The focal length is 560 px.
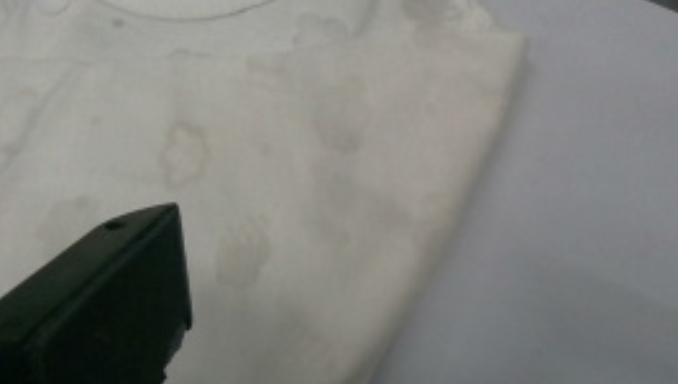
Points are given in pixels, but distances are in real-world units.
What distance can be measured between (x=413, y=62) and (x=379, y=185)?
34 mm

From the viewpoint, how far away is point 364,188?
136 millimetres

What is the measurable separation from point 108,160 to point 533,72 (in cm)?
11.0

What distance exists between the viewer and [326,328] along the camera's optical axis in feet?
0.42

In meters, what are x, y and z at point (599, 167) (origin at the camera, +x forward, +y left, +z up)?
(0.131, -0.064, 0.006)

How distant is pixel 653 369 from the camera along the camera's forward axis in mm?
116

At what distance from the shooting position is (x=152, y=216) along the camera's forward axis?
8.9 cm

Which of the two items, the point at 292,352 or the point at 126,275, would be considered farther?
the point at 292,352

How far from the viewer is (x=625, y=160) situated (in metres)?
0.13

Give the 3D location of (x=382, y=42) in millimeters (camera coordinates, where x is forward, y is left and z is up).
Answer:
(147, -12, 40)

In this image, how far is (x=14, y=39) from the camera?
160mm

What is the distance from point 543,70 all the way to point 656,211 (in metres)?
0.04

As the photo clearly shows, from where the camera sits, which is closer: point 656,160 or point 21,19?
point 656,160

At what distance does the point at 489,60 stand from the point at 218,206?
78mm

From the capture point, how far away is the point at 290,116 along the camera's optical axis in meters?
0.14

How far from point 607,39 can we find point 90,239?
0.425 ft

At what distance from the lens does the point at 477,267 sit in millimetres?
128

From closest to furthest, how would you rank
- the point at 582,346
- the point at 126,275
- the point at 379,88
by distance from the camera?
the point at 126,275
the point at 582,346
the point at 379,88

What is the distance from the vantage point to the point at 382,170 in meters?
0.14

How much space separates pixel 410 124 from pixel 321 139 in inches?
0.90

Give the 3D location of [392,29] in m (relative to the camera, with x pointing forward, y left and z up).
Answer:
(0.148, -0.015, 0.043)

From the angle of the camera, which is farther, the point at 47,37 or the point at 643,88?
the point at 47,37

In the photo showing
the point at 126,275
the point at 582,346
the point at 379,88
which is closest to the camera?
the point at 126,275
